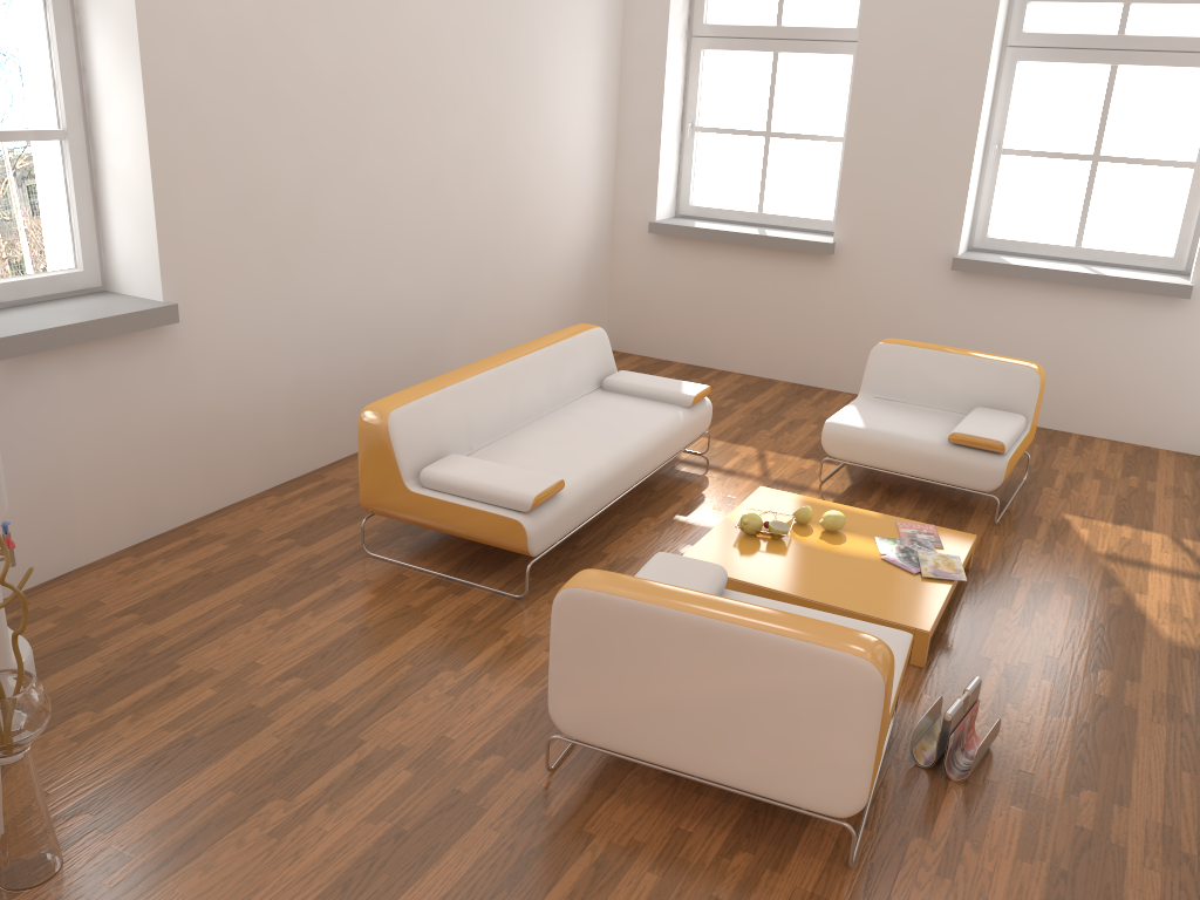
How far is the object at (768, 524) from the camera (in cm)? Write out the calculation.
Endpoints: (737, 520), (793, 525)
Physical size ~ 24.1 cm
Apparent size = sqrt((793 - 737)**2 + (525 - 520)**2) = 56 px
Focal length ~ 1040 px
Depth = focal length * physical size / apparent size = 1040 * 24.1 / 56 = 447.6 cm
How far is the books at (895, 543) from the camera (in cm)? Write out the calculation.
Endpoints: (877, 546), (939, 549)
Physical size ~ 26.4 cm
Apparent size = sqrt((939 - 877)**2 + (549 - 546)**2) = 62 px
Depth = focal length * physical size / apparent size = 1040 * 26.4 / 62 = 442.8 cm
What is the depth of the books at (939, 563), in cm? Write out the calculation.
Endpoints: (919, 563), (963, 567)
Physical size ~ 17.9 cm
Apparent size = sqrt((963 - 919)**2 + (567 - 563)**2) = 44 px
Depth = focal length * physical size / apparent size = 1040 * 17.9 / 44 = 423.1 cm
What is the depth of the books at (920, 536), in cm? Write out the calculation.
Endpoints: (896, 522), (944, 550)
Physical size ~ 23.8 cm
Apparent size = sqrt((944 - 896)**2 + (550 - 522)**2) = 56 px
Depth = focal length * physical size / apparent size = 1040 * 23.8 / 56 = 442.0 cm
